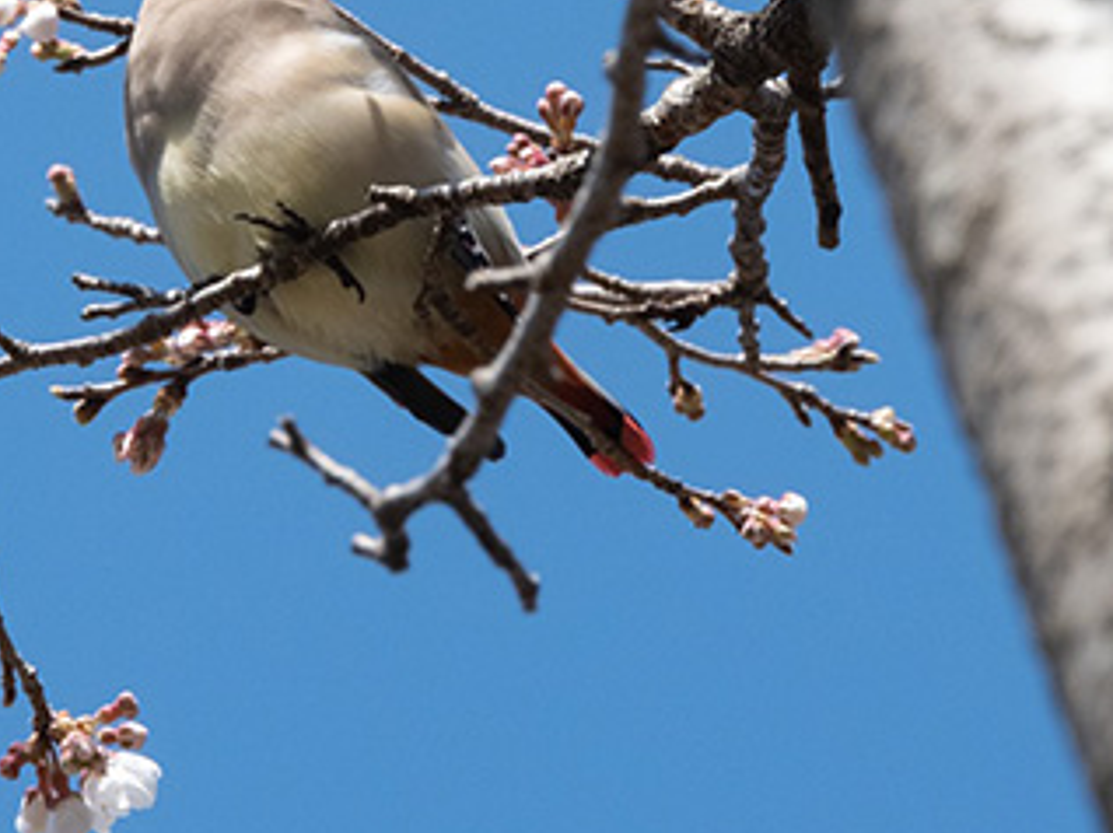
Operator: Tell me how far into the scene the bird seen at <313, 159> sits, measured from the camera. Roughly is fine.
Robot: approximately 87 cm
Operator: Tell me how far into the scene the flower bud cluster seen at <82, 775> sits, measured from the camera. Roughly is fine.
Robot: approximately 82 cm
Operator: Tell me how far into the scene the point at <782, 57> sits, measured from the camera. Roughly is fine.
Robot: approximately 75 cm
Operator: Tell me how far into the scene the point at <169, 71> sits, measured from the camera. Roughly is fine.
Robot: approximately 90 cm
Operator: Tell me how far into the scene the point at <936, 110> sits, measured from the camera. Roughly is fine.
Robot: approximately 48 cm
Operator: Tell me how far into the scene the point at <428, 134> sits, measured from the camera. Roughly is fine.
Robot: approximately 89 cm
